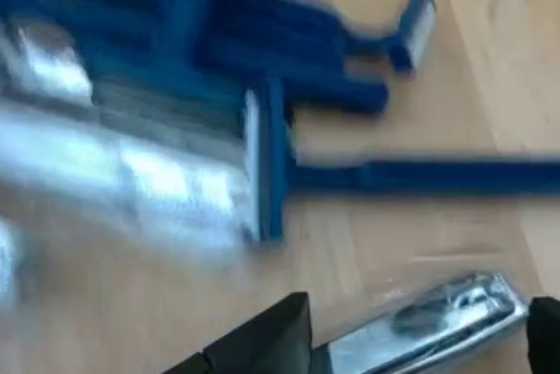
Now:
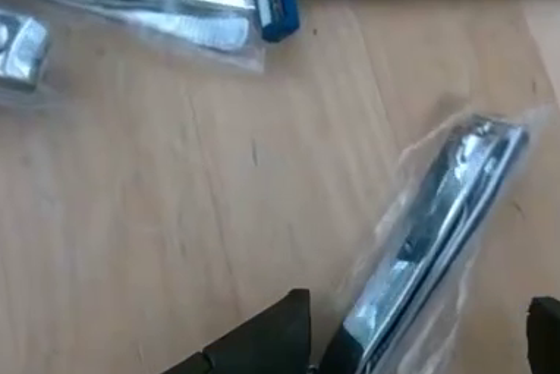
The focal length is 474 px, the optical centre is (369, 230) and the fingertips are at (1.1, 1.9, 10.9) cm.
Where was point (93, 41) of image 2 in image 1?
[77, 248]
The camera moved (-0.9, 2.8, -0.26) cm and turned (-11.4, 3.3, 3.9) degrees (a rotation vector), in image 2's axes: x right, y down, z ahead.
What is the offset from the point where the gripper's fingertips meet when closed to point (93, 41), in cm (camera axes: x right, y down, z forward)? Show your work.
Same point in image 1: (77, 248)
Lens distortion: small
With the camera's turn undone = (77, 248) rotated by (11.4, -3.3, -3.9) degrees = (34, 174)
Shift in y = 174 − 41 = 133 px
Pixels from centre = 174 − 230 = -56 px
Depth = (focal length × move down − pixels from centre × move ahead) ÷ shift = (474 × 2.8 − (-56) × (-0.26)) ÷ 133 = (1327.2 − 14.56) ÷ 133 = 1312.64 ÷ 133 = 9.9 cm
Right of the camera = (x − centre x) × depth ÷ focal length = (93 − 369) × 9.9 ÷ 474 = -5.8 cm
Down from the camera = (y − centre y) × depth ÷ focal length = (41 − 230) × 9.9 ÷ 474 = -3.9 cm
Offset = (right, down, depth) − fingertips = (-5.8, -3.9, 9.9) − (1.1, 1.9, 10.9) = (-6.9, -5.8, -1.0) cm
Between the fingers? no
